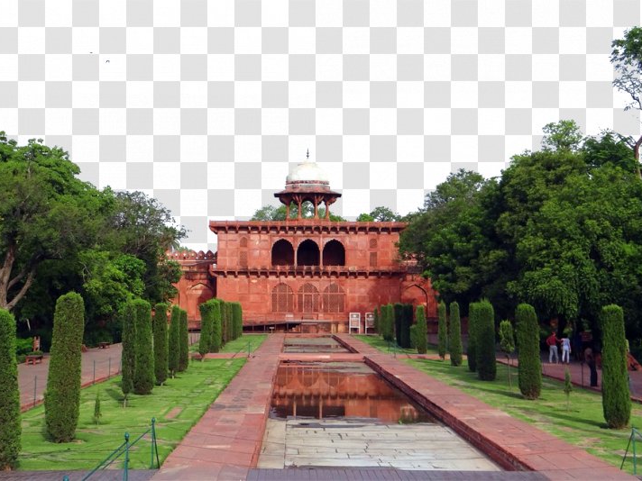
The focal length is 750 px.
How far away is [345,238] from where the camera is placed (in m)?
55.9

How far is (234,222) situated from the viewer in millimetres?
55172

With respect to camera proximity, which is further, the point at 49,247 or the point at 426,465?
the point at 49,247

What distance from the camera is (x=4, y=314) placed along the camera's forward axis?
37.1 feet

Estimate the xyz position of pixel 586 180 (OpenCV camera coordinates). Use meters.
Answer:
(10.09, -2.28, 28.79)

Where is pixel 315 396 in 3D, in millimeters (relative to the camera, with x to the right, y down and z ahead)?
(-159, 4210, 20296)

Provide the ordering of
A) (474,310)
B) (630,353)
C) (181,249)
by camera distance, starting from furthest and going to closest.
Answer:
(181,249), (630,353), (474,310)

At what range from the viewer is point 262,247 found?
55.3 m

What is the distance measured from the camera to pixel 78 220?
1159 inches

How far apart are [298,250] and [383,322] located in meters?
17.4

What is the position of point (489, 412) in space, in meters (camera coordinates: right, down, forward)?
(3.49, 3.59, 15.73)

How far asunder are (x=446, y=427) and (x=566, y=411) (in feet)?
9.38

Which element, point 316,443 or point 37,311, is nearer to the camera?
point 316,443

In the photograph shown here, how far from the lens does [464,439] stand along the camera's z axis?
14.0 metres

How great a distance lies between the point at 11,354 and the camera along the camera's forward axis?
1117 cm

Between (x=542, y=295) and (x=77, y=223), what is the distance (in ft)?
57.4

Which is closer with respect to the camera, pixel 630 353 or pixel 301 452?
pixel 301 452

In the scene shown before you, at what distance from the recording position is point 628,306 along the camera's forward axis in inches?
957

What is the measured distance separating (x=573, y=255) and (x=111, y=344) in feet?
85.5

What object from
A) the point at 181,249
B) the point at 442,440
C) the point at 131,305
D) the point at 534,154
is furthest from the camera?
the point at 181,249

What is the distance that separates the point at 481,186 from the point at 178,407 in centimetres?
4830

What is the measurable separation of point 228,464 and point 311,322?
42210 millimetres

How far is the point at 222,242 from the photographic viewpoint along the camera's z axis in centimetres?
5516
